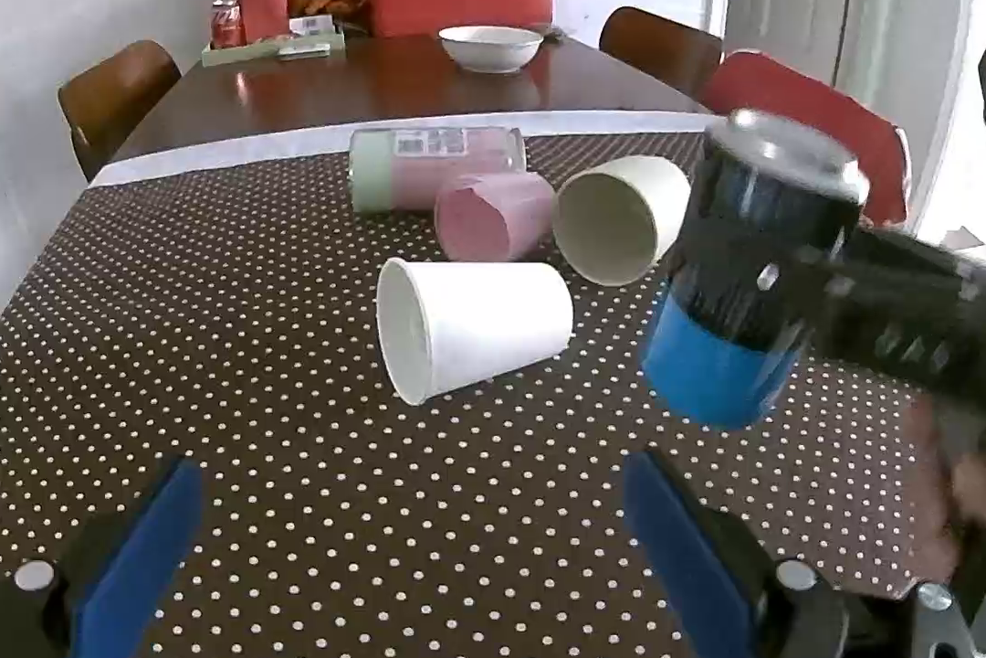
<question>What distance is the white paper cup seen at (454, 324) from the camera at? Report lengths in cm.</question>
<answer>25.4</answer>
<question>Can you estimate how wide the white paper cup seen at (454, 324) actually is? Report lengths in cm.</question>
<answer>5.8</answer>
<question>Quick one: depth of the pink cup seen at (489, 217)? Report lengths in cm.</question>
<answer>35.2</answer>
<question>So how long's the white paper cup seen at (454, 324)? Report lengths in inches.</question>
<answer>4.1</answer>
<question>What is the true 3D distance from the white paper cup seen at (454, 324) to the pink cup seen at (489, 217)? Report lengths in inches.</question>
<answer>4.8</answer>
